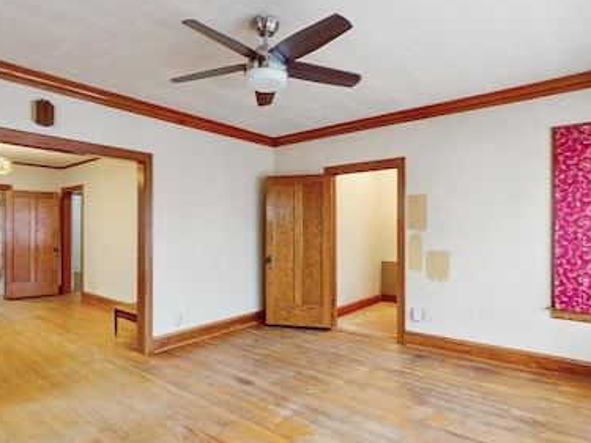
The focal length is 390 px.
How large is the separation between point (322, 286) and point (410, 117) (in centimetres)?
232

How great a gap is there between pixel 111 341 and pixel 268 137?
3.39 m

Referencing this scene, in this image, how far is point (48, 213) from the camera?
7.31m

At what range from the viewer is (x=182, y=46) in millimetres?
2732

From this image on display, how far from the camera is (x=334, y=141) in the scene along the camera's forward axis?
5134 mm

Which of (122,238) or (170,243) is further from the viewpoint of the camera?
(122,238)

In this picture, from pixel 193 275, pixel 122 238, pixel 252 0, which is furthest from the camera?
pixel 122 238

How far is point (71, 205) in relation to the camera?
762cm

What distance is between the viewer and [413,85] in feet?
12.1

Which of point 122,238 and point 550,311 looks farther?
point 122,238

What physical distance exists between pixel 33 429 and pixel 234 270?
9.65 ft

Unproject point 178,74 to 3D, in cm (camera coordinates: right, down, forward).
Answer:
(-102, -126, 326)

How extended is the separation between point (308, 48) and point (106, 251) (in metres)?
5.53

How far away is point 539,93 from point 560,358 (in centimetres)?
240

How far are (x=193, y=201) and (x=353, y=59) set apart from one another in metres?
2.48

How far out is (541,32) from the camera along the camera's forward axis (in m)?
2.75

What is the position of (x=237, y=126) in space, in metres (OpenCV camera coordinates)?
(-0.79, -1.23, 5.00)

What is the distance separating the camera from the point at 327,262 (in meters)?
5.10

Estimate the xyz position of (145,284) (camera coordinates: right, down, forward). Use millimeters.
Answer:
(-1604, 670, 3972)

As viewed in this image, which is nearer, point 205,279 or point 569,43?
point 569,43

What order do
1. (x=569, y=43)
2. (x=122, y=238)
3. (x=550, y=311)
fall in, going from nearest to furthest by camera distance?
(x=569, y=43) → (x=550, y=311) → (x=122, y=238)

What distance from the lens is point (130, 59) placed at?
2917 mm

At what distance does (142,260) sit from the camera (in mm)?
3995
